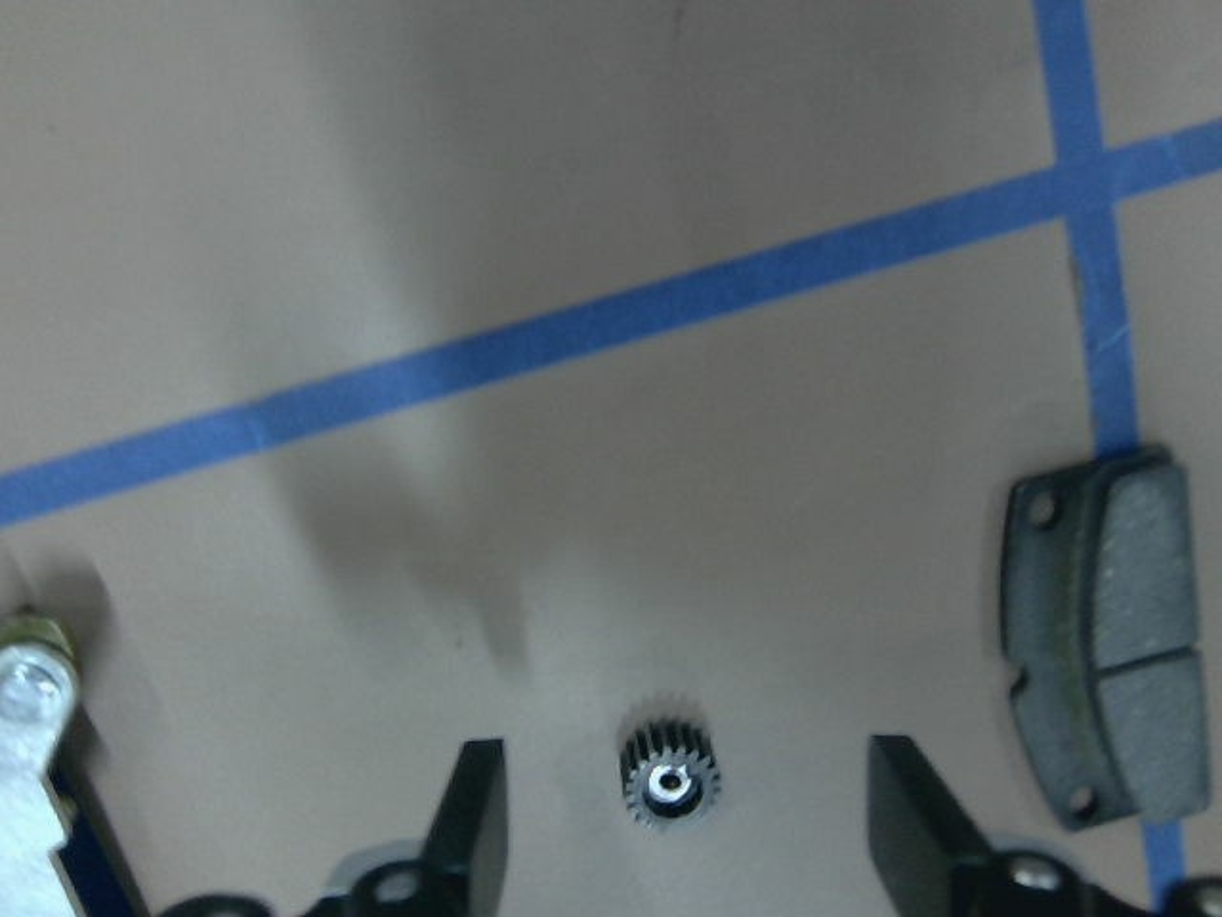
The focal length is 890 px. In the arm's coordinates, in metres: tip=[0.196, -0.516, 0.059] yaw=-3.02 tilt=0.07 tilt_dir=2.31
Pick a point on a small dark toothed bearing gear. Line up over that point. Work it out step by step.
Small dark toothed bearing gear: pixel (669, 765)
Going straight down, the gripper lands at: (660, 665)
Error right in the image ~ 0.001 m
Error up in the image ~ -0.023 m
Image right, in the arm's axes = (cos(yaw), sin(yaw)) = (cos(-3.02), sin(-3.02)) = (-0.993, -0.121)
Image up, in the arm's axes = (-sin(yaw), cos(yaw)) = (0.121, -0.993)
Move = error right * image right + error up * image up = 0.001 * (-0.993, -0.121) + (-0.023) * (0.121, -0.993) = (-0.004, 0.023) m
Goal = tip + move = (0.196, -0.516) + (-0.004, 0.023) = (0.192, -0.493) m
Length of the move = sqrt((-0.004)**2 + 0.023**2) = 0.023 m
Lined up already (within 0.02 m)? 0.023 >= 0.02, so no
